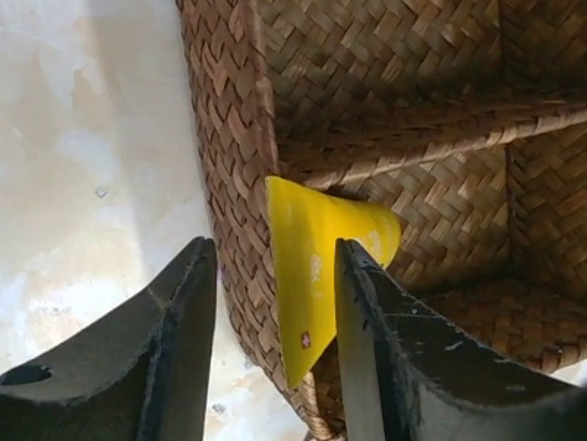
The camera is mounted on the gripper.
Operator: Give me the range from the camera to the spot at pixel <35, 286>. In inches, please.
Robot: around 9 inches
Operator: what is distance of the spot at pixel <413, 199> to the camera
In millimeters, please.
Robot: around 296 millimeters
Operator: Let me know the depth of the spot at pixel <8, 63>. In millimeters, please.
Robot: around 215 millimeters
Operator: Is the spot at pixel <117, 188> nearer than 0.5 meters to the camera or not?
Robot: yes
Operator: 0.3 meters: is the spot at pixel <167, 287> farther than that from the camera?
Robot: no
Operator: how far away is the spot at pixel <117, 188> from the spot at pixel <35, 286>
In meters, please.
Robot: around 0.05 meters
